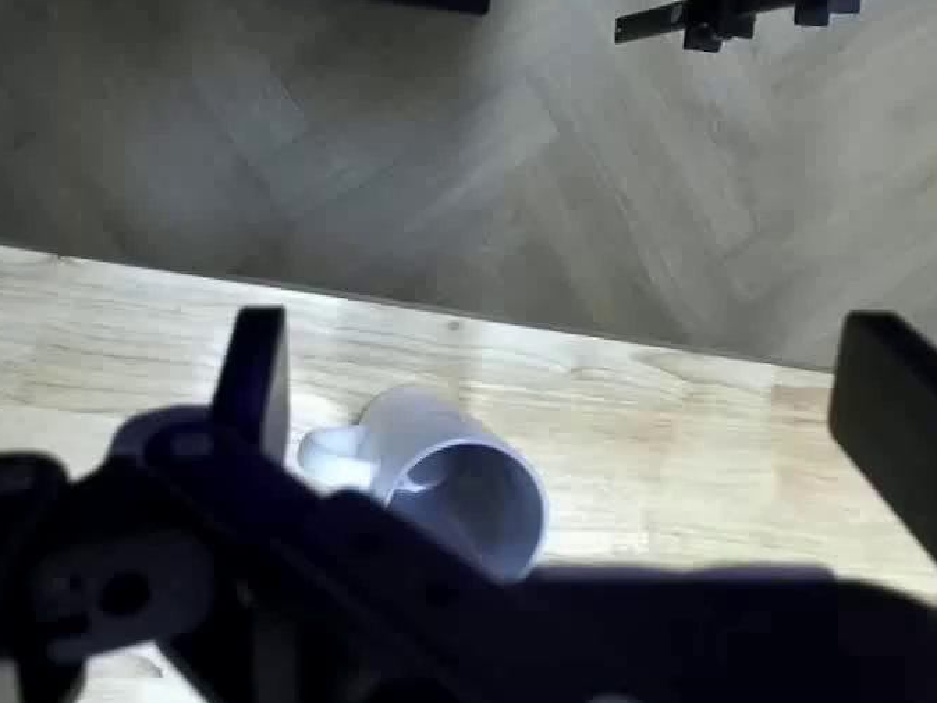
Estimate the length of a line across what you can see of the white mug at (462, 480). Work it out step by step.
Actual size ≈ 12.1 cm
Edge pixels: (349, 424), (548, 524)
Apparent size = √((548 − 349)² + (524 − 424)²) = 223 px
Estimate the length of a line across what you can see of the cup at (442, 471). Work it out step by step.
Actual size ≈ 12.1 cm
Edge pixels: (346, 424), (546, 523)
Apparent size = √((546 − 346)² + (523 − 424)²) = 223 px
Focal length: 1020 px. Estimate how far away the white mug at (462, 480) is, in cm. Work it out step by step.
Distance = focal length × actual size / apparent size = 1020 × 12.1 / 223 = 55.3 cm
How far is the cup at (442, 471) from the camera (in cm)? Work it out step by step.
Distance = focal length × actual size / apparent size = 1020 × 12.1 / 223 = 55.3 cm
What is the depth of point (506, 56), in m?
1.30
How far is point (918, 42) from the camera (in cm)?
140.2
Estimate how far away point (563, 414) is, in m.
0.63
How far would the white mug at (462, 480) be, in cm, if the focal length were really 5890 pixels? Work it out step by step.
Distance = focal length × actual size / apparent size = 5890 × 12.1 / 223 = 319.6 cm
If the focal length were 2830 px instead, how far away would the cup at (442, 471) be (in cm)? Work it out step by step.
Distance = focal length × actual size / apparent size = 2830 × 12.1 / 223 = 153.6 cm
